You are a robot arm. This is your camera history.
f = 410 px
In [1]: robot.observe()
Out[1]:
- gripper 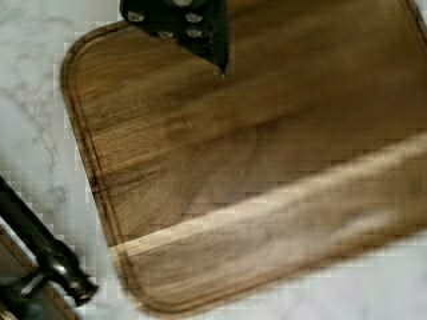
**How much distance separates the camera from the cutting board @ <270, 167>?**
Approx. 424 mm.

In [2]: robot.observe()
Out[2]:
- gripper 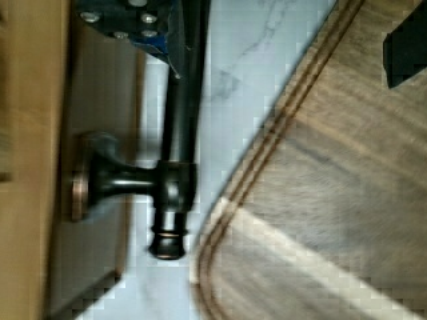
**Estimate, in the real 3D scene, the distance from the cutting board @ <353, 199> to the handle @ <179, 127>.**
Approx. 134 mm.

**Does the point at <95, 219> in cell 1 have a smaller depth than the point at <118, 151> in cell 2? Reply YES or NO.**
NO.

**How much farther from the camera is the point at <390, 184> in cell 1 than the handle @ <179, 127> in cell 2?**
187 mm.

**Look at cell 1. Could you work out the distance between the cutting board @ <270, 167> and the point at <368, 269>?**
Approx. 148 mm.

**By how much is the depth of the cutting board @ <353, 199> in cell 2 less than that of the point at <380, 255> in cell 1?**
136 mm.

